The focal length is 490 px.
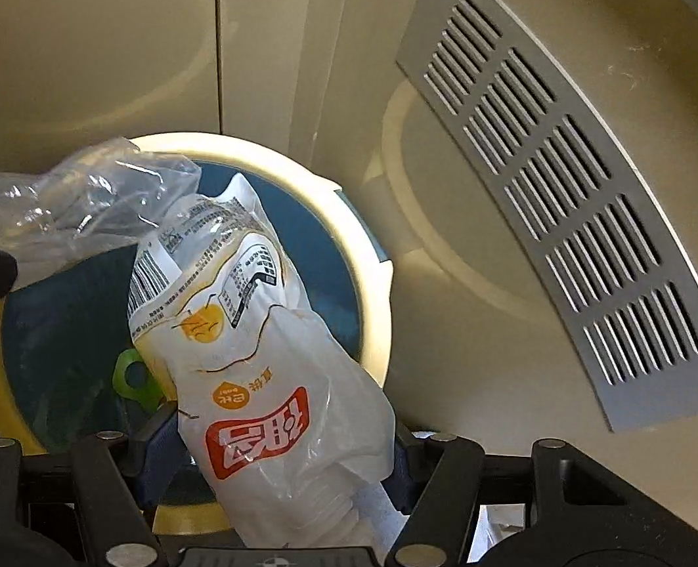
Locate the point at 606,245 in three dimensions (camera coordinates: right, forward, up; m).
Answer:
(0.109, 0.186, 0.016)

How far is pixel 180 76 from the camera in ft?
1.011

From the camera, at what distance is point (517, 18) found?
17.5cm

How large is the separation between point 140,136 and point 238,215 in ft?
0.716

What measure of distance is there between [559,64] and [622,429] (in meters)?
0.166

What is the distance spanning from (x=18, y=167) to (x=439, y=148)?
28.7cm

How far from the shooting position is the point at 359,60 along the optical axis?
0.297m

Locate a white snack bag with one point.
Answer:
[255,359]

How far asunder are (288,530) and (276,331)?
54mm

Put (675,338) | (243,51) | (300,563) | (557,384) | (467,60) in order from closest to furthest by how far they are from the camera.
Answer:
(300,563) → (675,338) → (467,60) → (557,384) → (243,51)

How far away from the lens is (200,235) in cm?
17.3

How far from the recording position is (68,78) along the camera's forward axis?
252mm

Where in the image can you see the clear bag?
(73,201)

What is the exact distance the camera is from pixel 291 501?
106 mm

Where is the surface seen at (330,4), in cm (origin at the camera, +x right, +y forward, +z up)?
(-0.7, 29.0, 18.6)

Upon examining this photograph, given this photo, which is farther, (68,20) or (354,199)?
(354,199)

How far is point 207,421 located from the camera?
117 mm

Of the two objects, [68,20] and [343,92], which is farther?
[343,92]

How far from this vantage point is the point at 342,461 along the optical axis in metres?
0.110
